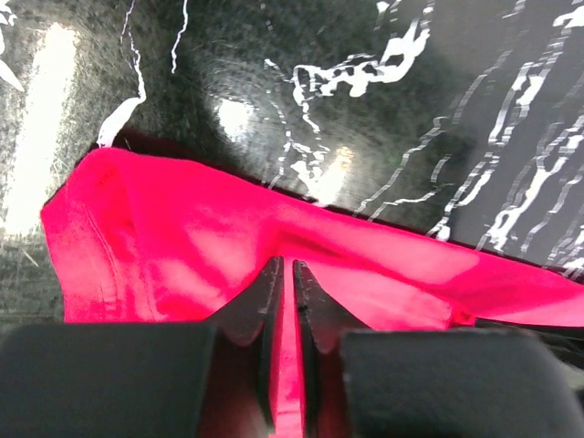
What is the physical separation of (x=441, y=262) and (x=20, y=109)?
23.1 cm

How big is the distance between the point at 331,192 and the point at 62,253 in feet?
0.407

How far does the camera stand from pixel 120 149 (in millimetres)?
127

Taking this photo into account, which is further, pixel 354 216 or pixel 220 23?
pixel 354 216

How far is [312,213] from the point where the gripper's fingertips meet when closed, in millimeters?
38

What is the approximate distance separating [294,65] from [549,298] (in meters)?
0.294

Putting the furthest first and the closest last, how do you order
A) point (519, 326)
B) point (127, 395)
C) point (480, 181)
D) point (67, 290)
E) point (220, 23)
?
point (519, 326), point (480, 181), point (67, 290), point (220, 23), point (127, 395)

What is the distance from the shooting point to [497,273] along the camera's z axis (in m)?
0.267

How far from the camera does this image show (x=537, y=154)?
0.224 m

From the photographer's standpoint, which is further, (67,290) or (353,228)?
(353,228)

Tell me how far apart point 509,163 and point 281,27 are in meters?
0.167

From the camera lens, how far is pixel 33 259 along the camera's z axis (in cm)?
14.8

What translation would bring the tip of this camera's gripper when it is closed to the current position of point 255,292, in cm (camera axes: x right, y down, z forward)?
(-0.9, 0.1, -4.5)

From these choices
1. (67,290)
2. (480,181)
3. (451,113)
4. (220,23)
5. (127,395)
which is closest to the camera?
(127,395)

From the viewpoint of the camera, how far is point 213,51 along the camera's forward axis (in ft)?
0.433

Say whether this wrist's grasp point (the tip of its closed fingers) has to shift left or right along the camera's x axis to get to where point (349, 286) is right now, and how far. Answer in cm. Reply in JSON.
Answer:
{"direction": "right", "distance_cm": 3.5}

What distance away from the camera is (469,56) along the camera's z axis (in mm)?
171

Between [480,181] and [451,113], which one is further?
[480,181]

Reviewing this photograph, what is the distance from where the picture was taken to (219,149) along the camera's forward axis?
15.2 centimetres

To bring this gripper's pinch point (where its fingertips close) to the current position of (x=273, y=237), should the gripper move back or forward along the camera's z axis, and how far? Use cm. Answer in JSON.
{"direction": "forward", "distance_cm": 2.4}

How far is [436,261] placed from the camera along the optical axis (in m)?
0.232

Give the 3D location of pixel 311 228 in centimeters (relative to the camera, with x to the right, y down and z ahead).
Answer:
(0.9, 0.3, 18.0)

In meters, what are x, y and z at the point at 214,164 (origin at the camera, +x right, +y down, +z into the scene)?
(-0.034, -0.025, 0.154)

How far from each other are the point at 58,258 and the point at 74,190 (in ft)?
0.107

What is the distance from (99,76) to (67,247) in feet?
0.226

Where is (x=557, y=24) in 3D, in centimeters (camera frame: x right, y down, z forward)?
(13.5, -10.1, 17.9)

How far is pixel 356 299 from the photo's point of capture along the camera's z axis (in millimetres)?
222
